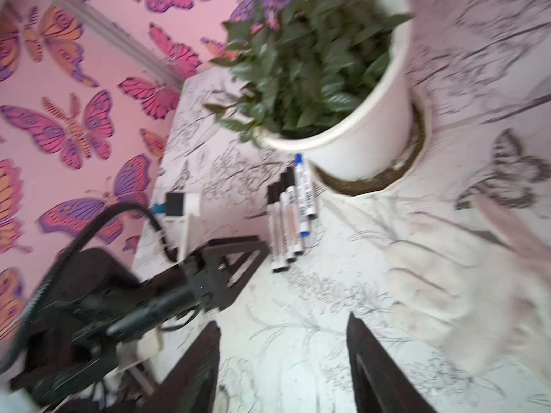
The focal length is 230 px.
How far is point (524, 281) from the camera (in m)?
0.182
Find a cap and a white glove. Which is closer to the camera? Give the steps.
Cap: pixel (290, 168), depth ≈ 38.8 cm
White glove: pixel (466, 286), depth ≈ 21.8 cm
Compare the depths: 21.8 < 38.8
Closer: white glove
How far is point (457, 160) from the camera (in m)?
0.258
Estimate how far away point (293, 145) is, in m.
0.212
